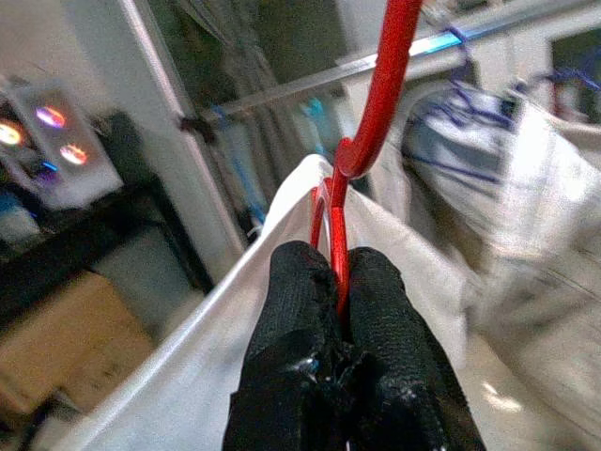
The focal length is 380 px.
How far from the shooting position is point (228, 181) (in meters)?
0.650

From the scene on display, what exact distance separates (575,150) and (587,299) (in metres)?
0.164

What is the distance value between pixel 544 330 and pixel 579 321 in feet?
0.204

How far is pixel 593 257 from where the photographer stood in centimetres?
35.4

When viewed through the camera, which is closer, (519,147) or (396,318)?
(396,318)

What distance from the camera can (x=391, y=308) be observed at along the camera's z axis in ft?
0.230

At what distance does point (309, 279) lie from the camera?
0.240 feet

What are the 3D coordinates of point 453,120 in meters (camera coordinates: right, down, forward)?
(0.182, -0.118, 0.445)

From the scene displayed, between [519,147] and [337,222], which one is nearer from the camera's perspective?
[337,222]

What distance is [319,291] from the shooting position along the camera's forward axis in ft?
0.230

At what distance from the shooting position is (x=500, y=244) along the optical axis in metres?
0.364

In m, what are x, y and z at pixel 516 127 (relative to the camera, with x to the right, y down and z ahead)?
(0.210, -0.090, 0.365)

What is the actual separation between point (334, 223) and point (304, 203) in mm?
64

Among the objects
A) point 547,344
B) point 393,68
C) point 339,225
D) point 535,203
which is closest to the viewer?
point 393,68

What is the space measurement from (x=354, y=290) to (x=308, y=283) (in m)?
0.011

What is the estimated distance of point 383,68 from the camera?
0.060m

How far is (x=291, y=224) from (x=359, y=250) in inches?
2.59

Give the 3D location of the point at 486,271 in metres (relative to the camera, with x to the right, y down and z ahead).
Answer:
(0.188, 0.051, 0.378)

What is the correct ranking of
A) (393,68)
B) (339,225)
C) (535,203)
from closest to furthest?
1. (393,68)
2. (339,225)
3. (535,203)

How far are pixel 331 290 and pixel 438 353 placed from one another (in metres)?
0.021

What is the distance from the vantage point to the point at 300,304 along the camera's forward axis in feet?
0.220

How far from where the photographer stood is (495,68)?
76.7 cm

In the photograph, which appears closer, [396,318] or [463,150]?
[396,318]
